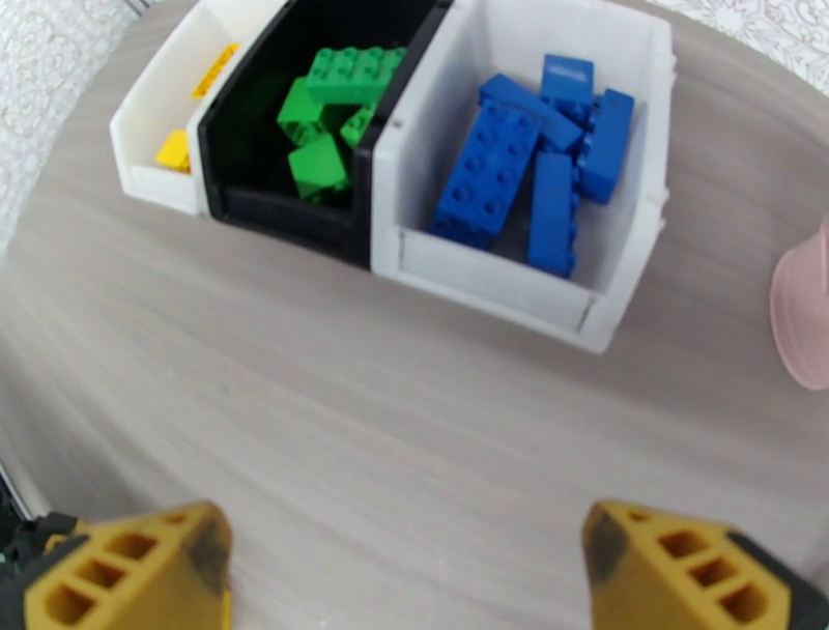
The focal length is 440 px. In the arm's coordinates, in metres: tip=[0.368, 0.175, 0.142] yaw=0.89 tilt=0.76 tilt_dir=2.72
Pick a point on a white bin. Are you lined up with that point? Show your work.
White bin: pixel (485, 37)
Going straight down, the gripper lands at: (475, 472)
Offset right in the image ≈ 0.028 m
Offset up in the image ≈ 0.247 m
Image right, in the arm's axes = (cos(yaw), sin(yaw)) = (cos(0.89), sin(0.89)) = (0.629, 0.777)
Image up, in the arm's axes = (-sin(yaw), cos(yaw)) = (-0.777, 0.629)
Move = offset right × image right + offset up × image up = 0.028 × (0.629, 0.777) + 0.247 × (-0.777, 0.629) = (-0.174, 0.177) m
New position = tip + move = (0.368, 0.175) + (-0.174, 0.177) = (0.194, 0.352) m
Distance to move = √((-0.174)² + 0.177²) = 0.248 m
Lined up (within 0.02 m)? 0.248 ≥ 0.02, so no
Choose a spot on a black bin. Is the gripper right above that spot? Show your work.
Black bin: pixel (260, 167)
Going straight down, the gripper lands at: (475, 472)
Offset right in the image ≈ -0.128 m
Offset up in the image ≈ 0.188 m
Image right, in the arm's axes = (cos(yaw), sin(yaw)) = (cos(0.89), sin(0.89)) = (0.629, 0.777)
Image up, in the arm's axes = (-sin(yaw), cos(yaw)) = (-0.777, 0.629)
Move = offset right × image right + offset up × image up = -0.128 × (0.629, 0.777) + 0.188 × (-0.777, 0.629) = (-0.227, 0.019) m
New position = tip + move = (0.368, 0.175) + (-0.227, 0.019) = (0.141, 0.194) m
Distance to move = √((-0.227)² + 0.019²) = 0.228 m
Lined up (within 0.02 m)? 0.228 ≥ 0.02, so no
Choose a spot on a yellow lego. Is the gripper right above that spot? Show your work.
Yellow lego: pixel (174, 155)
Going straight down, the gripper lands at: (475, 472)
Offset right in the image ≈ -0.204 m
Offset up in the image ≈ 0.213 m
Image right, in the arm's axes = (cos(yaw), sin(yaw)) = (cos(0.89), sin(0.89)) = (0.629, 0.777)
Image up, in the arm's axes = (-sin(yaw), cos(yaw)) = (-0.777, 0.629)
Move = offset right × image right + offset up × image up = -0.204 × (0.629, 0.777) + 0.213 × (-0.777, 0.629) = (-0.294, -0.025) m
New position = tip + move = (0.368, 0.175) + (-0.294, -0.025) = (0.074, 0.150) m
Distance to move = √((-0.294)² + (-0.025)²) = 0.295 m
Lined up (within 0.02 m)? 0.295 ≥ 0.02, so no
